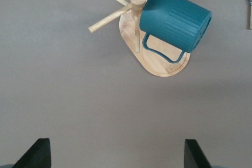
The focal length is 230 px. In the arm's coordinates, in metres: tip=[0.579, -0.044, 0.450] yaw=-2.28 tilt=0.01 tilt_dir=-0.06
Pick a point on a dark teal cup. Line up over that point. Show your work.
Dark teal cup: at (176, 20)
Spot straight below the gripper: (129, 76)
Gap right in the image ≈ 0.081 m
Gap up in the image ≈ 0.117 m
Image right, in the arm's axes = (cos(yaw), sin(yaw)) = (cos(-2.28), sin(-2.28)) = (-0.651, -0.759)
Image up, in the arm's axes = (-sin(yaw), cos(yaw)) = (0.759, -0.651)
Move = gap right × image right + gap up × image up = 0.081 × (-0.651, -0.759) + 0.117 × (0.759, -0.651) = (0.036, -0.138) m
New position = tip + move = (0.579, -0.044) + (0.036, -0.138) = (0.615, -0.182) m
Length of the move = √(0.036² + (-0.138)²) = 0.143 m
Lined up before moving (within 0.02 m)? 0.143 ≥ 0.02, so no
